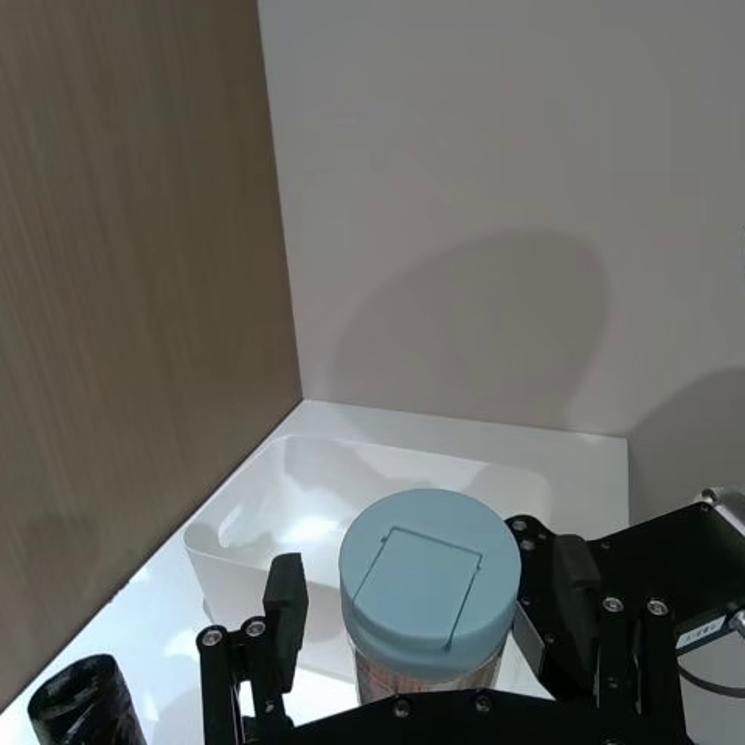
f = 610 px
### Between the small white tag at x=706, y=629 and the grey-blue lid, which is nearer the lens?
The grey-blue lid is closer.

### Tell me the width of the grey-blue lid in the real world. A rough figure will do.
Close to 2 inches.

